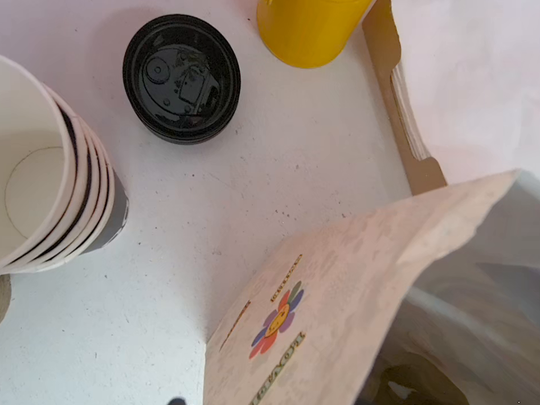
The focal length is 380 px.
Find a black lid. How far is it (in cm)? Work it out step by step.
Position in the image: (180, 66)
Endpoints: (123, 78), (240, 78)
Span in pixels = 240 - 123 = 117 px
True span ≈ 9.1 cm
Distance = focal length × true span / span in pixels = 380 × 9.1 / 117 = 29.6 cm
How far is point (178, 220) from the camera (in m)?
0.331
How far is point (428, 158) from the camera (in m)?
0.328
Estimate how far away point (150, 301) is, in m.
0.319
